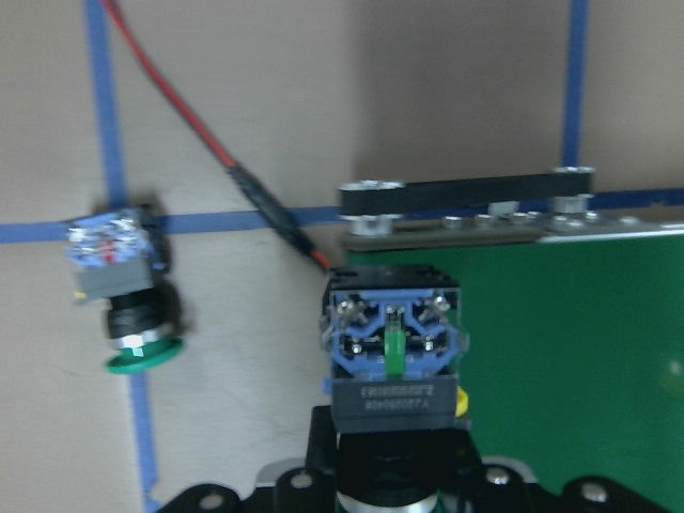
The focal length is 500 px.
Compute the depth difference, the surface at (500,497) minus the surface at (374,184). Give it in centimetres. About -9.2 cm
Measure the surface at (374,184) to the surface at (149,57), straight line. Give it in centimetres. About 13.5 cm
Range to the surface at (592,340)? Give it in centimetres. About 21.4 cm
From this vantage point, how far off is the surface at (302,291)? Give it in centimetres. About 27.1 cm
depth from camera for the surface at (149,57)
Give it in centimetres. About 24.1 cm
